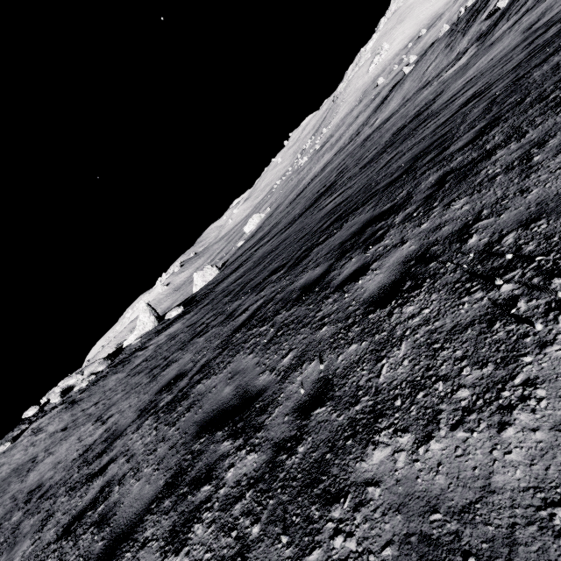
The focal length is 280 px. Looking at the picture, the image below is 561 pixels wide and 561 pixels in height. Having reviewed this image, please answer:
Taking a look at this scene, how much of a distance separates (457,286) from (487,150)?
3131mm

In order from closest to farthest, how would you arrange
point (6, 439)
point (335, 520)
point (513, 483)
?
point (513, 483), point (335, 520), point (6, 439)

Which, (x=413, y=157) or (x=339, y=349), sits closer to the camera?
(x=339, y=349)

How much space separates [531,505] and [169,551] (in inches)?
102

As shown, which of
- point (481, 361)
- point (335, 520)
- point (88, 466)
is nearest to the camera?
point (335, 520)

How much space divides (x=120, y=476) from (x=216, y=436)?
2.53 metres

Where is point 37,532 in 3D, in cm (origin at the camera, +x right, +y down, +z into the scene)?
(-454, 470, 523)

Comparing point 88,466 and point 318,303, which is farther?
point 88,466

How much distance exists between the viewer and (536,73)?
5.93 meters

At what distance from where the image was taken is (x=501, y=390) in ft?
4.74

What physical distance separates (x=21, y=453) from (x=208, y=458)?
16122 mm

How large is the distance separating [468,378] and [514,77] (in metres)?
9.36

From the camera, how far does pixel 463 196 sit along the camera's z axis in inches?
138

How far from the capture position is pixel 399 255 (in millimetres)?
3482

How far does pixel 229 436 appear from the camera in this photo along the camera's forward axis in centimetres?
297

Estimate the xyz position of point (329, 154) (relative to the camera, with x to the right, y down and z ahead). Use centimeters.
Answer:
(1000, -2586, 5766)

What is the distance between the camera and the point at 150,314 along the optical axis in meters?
21.2

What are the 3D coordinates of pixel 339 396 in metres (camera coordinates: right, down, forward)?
(0.48, 0.94, 2.26)

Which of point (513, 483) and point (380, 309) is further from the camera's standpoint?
point (380, 309)

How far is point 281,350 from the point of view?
148 inches

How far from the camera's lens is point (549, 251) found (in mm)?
1920

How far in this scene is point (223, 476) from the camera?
2521mm

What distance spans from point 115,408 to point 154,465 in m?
6.68
